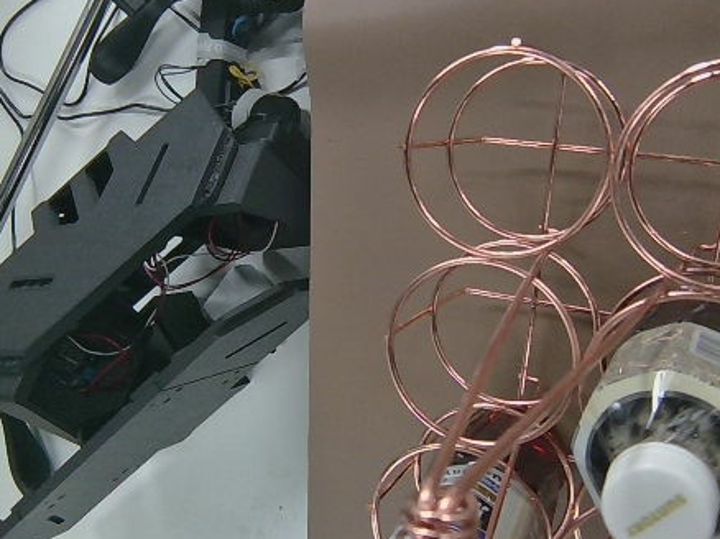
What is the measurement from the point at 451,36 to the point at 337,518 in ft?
1.053

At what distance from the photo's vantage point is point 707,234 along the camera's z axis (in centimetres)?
40.3

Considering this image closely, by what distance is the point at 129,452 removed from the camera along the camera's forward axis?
2.016ft

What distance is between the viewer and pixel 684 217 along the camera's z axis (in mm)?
408

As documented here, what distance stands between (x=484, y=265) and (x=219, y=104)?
27.5 centimetres

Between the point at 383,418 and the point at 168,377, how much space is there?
0.487 ft

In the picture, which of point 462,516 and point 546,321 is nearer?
point 462,516

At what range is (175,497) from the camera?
71.3cm

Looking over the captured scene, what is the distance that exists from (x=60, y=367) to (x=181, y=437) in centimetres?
14.9

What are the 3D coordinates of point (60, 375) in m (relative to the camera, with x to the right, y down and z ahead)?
(-0.225, 0.080, 0.577)

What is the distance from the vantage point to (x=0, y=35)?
789 millimetres

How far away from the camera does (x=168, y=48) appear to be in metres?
0.686

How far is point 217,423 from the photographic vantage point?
2.249 ft

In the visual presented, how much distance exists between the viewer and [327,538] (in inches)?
20.48

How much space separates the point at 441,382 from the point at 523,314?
0.223ft

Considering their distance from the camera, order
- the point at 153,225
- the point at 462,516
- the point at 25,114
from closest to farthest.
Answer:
the point at 462,516 → the point at 153,225 → the point at 25,114

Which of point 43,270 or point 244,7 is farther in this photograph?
point 244,7

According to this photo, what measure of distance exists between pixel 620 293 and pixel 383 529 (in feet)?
0.711

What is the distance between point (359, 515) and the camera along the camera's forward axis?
0.508m

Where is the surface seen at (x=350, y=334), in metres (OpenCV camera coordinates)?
(-0.006, 0.043, 0.503)

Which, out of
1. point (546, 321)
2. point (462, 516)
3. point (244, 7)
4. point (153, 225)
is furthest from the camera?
point (244, 7)

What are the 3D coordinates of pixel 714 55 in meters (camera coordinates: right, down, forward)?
(0.185, -0.112, 0.397)

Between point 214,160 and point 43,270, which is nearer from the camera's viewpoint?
point 214,160
